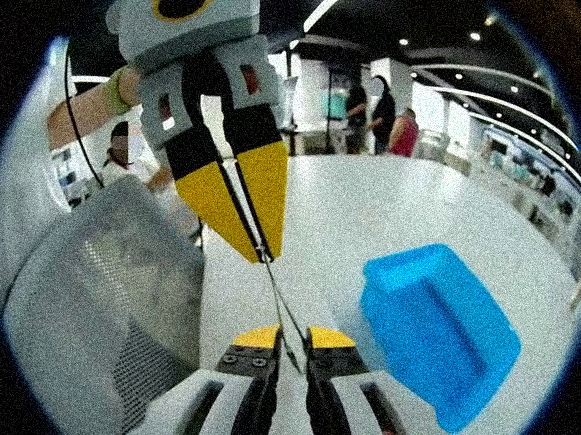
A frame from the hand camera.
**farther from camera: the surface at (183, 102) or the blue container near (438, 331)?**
The blue container near (438, 331).

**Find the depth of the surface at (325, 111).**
164.9 centimeters.

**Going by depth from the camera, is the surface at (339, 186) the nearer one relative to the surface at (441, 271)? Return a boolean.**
False

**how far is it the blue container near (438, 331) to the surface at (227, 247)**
28.9 centimeters.

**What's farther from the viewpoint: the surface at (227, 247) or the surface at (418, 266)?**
The surface at (227, 247).

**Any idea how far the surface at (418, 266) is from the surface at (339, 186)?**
31.3 centimeters.

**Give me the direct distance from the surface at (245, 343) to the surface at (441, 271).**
22.0 centimeters.

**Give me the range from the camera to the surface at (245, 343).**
7.8 centimeters.

